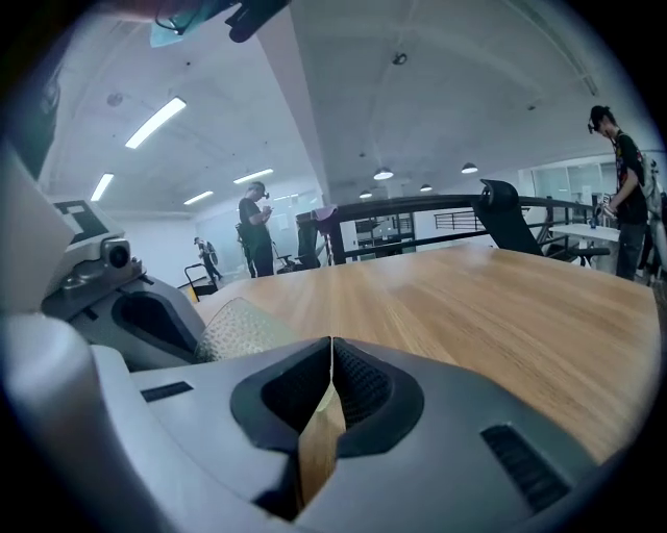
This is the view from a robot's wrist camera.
Input: What's nearer the camera in this picture, point (348, 332) or point (365, 150)?
Output: Point (348, 332).
Input: If I'm looking through this camera, how far away is point (311, 131)? Measure in centimeters.
Output: 159 cm.
Input: How far are point (384, 147) and point (348, 332) from each other? Measure in centimeters.
Output: 522 cm.
Input: how much deeper in the frame is point (293, 224) than point (431, 288)
Measure in centimeters.
Output: 490 cm.
Input: Work out how far point (384, 147) is from the camera's viewpoint. Measure in centimeters.
Output: 384 cm.
Input: Depth to point (459, 147), please. Measure in centimeters.
Output: 344 cm.
